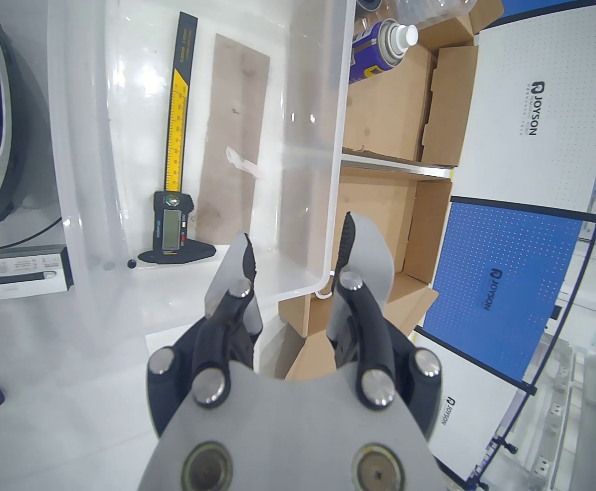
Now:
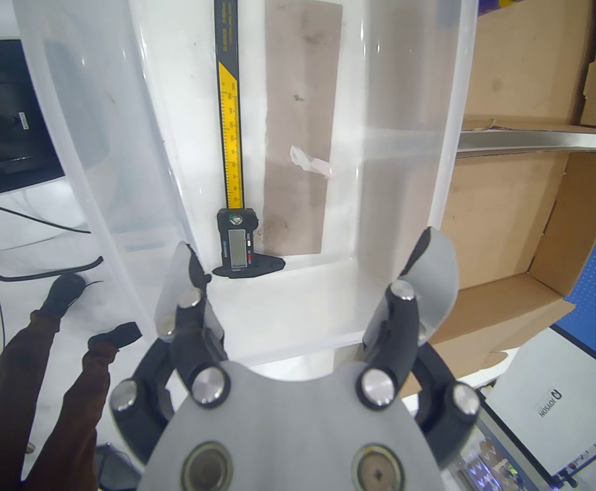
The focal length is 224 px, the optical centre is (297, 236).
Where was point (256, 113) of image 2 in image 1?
[200, 115]
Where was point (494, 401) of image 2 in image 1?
hidden
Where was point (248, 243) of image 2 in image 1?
[183, 225]
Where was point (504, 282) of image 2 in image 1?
hidden
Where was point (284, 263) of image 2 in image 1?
[214, 250]
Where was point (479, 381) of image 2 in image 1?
hidden
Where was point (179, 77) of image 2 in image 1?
[137, 72]
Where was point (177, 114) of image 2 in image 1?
[128, 100]
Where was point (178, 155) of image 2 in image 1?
[122, 135]
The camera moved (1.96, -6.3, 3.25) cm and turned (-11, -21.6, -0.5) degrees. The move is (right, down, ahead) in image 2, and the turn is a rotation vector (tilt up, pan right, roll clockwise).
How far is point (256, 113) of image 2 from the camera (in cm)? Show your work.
Same point in image 1: (200, 115)
Lens distortion: small
Without the rotation = (200, 115) rotated by (11, 21.6, 0.5) degrees = (285, 66)
Parallax in y = 66 - 113 = -47 px
Pixels from centre = 66 - 236 = -170 px
Depth = (focal length · move down - pixels from centre · move ahead) / parallax = (224 · (-6.3) - (-170) · 3.25) / (-47) = (-1411.2 - (-552.5)) / (-47) = -858.7 / (-47) = 18.3 cm
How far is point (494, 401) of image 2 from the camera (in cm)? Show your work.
Same point in image 1: hidden, so can't triangulate
Estimated depth ≈ 232.9 cm
